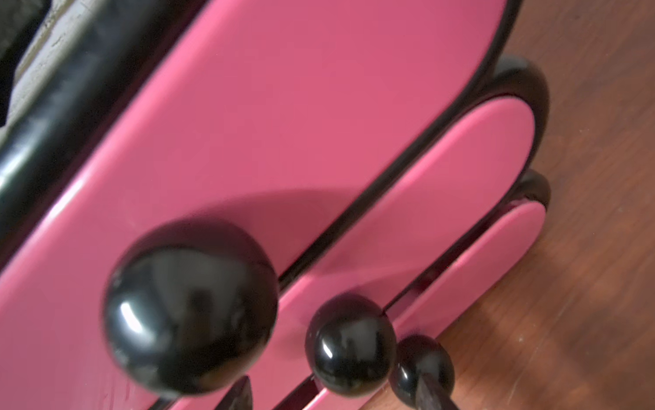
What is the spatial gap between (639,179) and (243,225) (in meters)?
0.191

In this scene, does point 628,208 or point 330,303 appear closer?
point 330,303

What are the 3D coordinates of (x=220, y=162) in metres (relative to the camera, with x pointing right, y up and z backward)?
(-0.020, 0.007, -0.056)

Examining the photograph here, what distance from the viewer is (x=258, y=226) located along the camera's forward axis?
0.219 feet

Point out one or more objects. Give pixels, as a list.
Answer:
- lowest knob [421, 367]

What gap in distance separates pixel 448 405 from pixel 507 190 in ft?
0.228

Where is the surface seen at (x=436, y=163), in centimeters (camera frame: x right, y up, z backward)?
(2.9, 1.0, -8.0)

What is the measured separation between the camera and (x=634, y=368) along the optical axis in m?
0.116

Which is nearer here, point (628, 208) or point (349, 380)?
point (349, 380)

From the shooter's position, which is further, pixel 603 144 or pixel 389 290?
pixel 603 144

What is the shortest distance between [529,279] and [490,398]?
60mm

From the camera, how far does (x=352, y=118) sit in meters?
0.063

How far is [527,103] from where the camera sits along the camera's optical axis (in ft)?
0.278

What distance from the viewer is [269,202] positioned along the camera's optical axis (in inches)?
2.56

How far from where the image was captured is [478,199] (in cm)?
9.8

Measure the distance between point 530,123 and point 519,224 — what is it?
48 millimetres

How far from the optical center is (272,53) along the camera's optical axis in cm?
5.1

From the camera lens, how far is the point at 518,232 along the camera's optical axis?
0.126 metres
